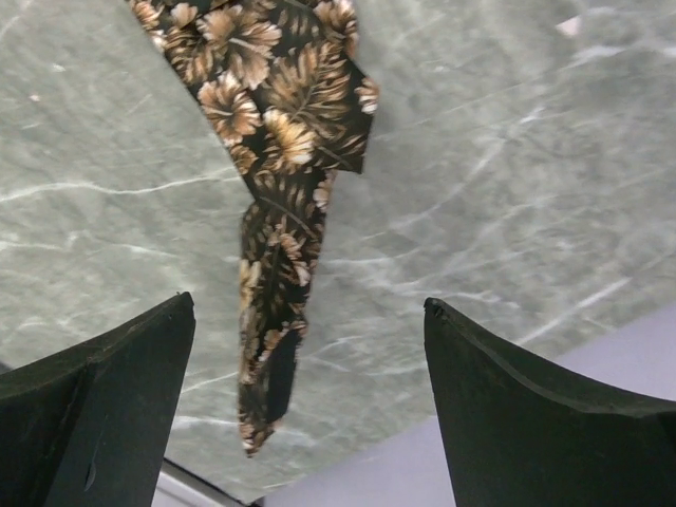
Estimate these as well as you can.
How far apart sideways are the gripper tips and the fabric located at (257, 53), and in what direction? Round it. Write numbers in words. Two centimetres left
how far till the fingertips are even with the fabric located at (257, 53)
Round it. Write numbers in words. Eight centimetres
